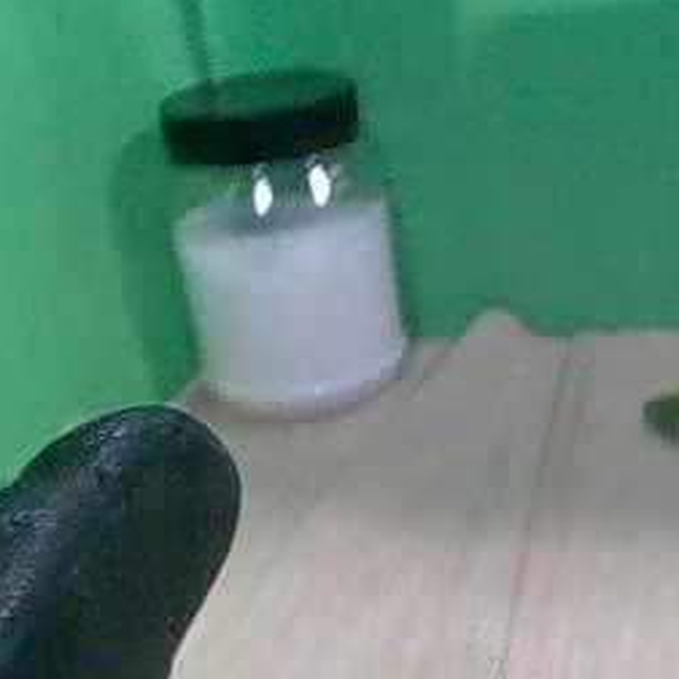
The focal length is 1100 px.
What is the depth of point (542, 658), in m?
0.37
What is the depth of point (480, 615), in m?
0.40
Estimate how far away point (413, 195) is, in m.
0.59
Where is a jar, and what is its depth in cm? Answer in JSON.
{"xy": [284, 257], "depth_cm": 51.6}
